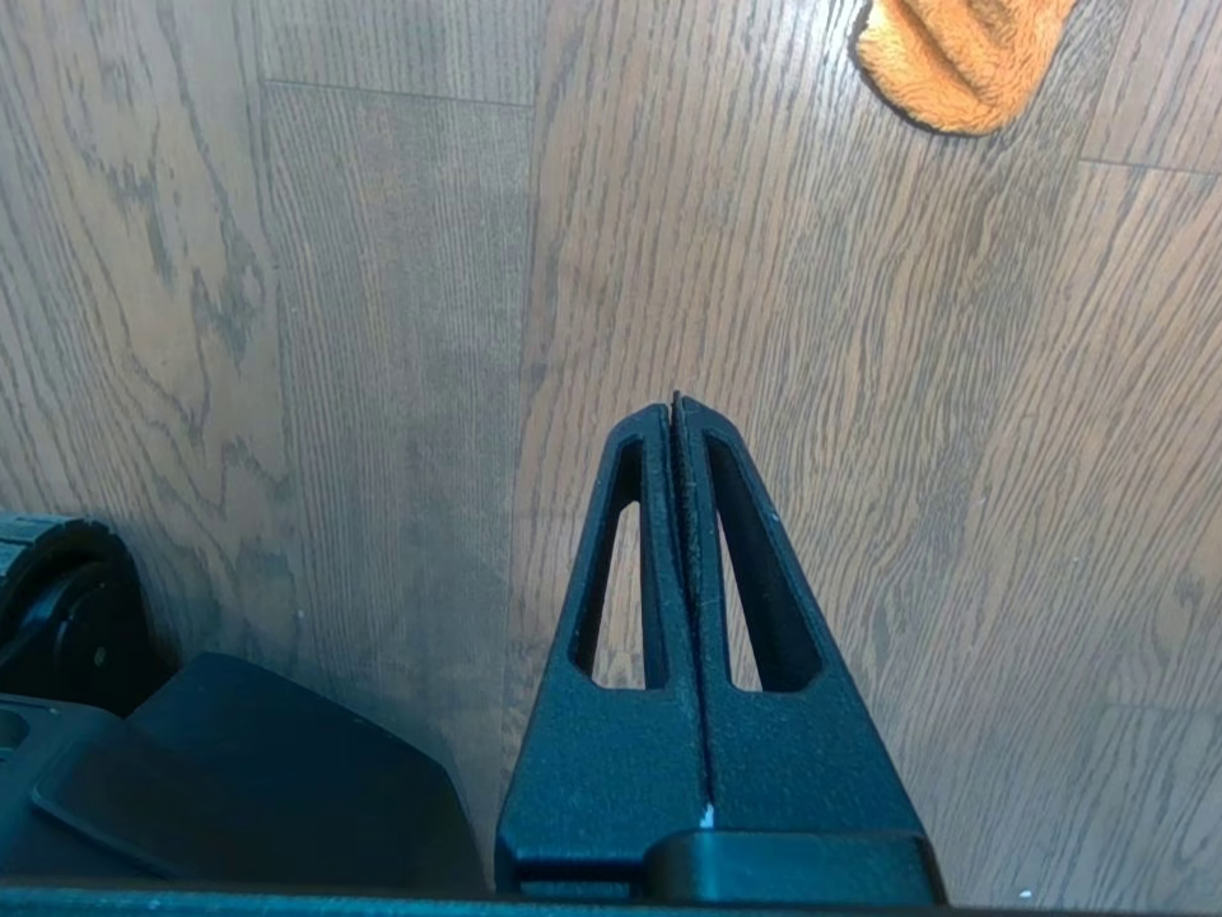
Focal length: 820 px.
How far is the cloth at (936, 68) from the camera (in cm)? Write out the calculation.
True size ~ 7.3 cm
Edges: (859, 68), (1048, 68)
Size in pixels = 1048 - 859 = 189 px
Depth = focal length * true size / size in pixels = 820 * 7.3 / 189 = 31.7 cm
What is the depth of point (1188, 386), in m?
0.42
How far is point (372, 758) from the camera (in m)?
0.47
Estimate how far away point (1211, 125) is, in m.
0.37
